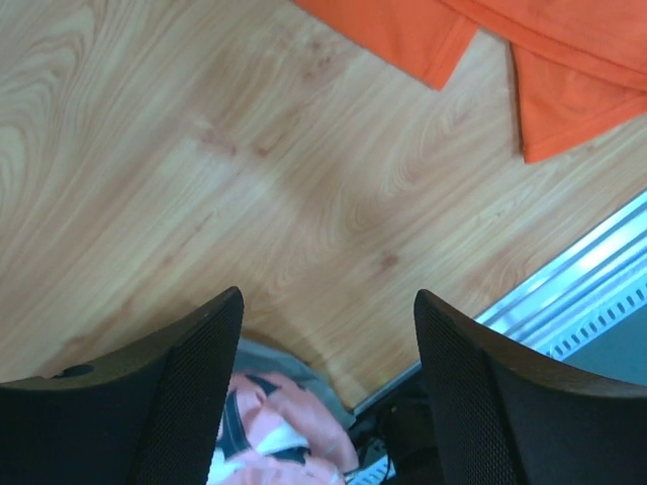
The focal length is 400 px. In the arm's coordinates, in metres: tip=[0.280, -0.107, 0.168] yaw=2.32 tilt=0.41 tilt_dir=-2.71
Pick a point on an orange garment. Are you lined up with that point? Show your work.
Orange garment: at (580, 51)
Spot straight below the gripper: (300, 174)
Gap right in the image ~ 0.193 m
Gap up in the image ~ 0.084 m
Image right, in the arm's axes = (cos(yaw), sin(yaw)) = (cos(2.32), sin(2.32)) = (-0.681, 0.732)
Image up, in the arm's axes = (-sin(yaw), cos(yaw)) = (-0.732, -0.681)
Move = gap right * image right + gap up * image up = 0.193 * (-0.681, 0.732) + 0.084 * (-0.732, -0.681) = (-0.193, 0.084) m
Goal = tip + move = (0.280, -0.107) + (-0.193, 0.084) = (0.087, -0.023) m
Length of the move = sqrt((-0.193)**2 + 0.084**2) = 0.210 m
Lined up (within 0.02 m)? 0.210 >= 0.02, so no
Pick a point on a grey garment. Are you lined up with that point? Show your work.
Grey garment: at (255, 358)
Spot straight below the gripper: (300, 174)
Gap right in the image ~ -0.042 m
Gap up in the image ~ -0.137 m
Image right, in the arm's axes = (cos(yaw), sin(yaw)) = (cos(2.32), sin(2.32)) = (-0.681, 0.732)
Image up, in the arm's axes = (-sin(yaw), cos(yaw)) = (-0.732, -0.681)
Move = gap right * image right + gap up * image up = -0.042 * (-0.681, 0.732) + (-0.137) * (-0.732, -0.681) = (0.129, 0.063) m
Goal = tip + move = (0.280, -0.107) + (0.129, 0.063) = (0.409, -0.044) m
Length of the move = sqrt(0.129**2 + 0.063**2) = 0.144 m
Lined up (within 0.02 m)? 0.144 >= 0.02, so no
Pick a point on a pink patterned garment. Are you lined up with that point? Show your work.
Pink patterned garment: at (279, 437)
Spot straight below the gripper: (300, 174)
Gap right in the image ~ -0.025 m
Gap up in the image ~ -0.138 m
Image right, in the arm's axes = (cos(yaw), sin(yaw)) = (cos(2.32), sin(2.32)) = (-0.681, 0.732)
Image up, in the arm's axes = (-sin(yaw), cos(yaw)) = (-0.732, -0.681)
Move = gap right * image right + gap up * image up = -0.025 * (-0.681, 0.732) + (-0.138) * (-0.732, -0.681) = (0.118, 0.076) m
Goal = tip + move = (0.280, -0.107) + (0.118, 0.076) = (0.398, -0.031) m
Length of the move = sqrt(0.118**2 + 0.076**2) = 0.140 m
Lined up (within 0.02 m)? 0.140 >= 0.02, so no
